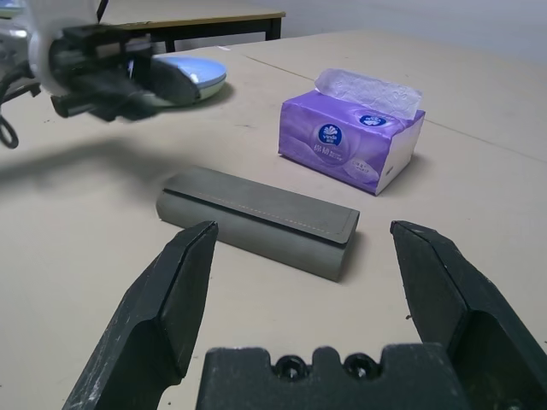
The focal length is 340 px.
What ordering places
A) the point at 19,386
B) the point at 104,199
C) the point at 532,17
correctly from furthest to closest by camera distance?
the point at 532,17 → the point at 104,199 → the point at 19,386

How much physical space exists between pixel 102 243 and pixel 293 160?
220 mm

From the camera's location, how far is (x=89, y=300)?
0.214 metres

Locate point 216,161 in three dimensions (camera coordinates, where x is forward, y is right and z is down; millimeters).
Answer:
(372, -58, -48)

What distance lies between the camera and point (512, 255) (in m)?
0.278

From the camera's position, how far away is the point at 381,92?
0.344 metres

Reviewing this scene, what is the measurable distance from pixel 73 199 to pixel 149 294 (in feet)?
0.859

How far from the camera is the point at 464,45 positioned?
121.6 centimetres

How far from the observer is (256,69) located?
2.293ft

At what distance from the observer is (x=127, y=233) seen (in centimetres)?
26.6

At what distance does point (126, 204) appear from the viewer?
29.6cm

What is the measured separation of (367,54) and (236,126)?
0.630m

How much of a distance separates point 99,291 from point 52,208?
0.111 meters

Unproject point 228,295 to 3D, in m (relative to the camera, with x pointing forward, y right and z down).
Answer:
(0.225, -0.027, 0.061)

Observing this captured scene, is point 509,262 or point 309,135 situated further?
point 309,135

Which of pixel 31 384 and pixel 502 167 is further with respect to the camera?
pixel 502 167

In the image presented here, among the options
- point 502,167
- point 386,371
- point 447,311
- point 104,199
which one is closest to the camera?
point 386,371

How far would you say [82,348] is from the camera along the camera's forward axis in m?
0.188

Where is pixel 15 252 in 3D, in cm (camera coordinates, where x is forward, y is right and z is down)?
(24.1, -18.4, 3.5)

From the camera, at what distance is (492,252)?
11.00 inches

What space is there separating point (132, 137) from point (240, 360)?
0.393 metres

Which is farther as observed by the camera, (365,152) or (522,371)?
(365,152)

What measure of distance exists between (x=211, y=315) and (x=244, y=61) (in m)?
0.662
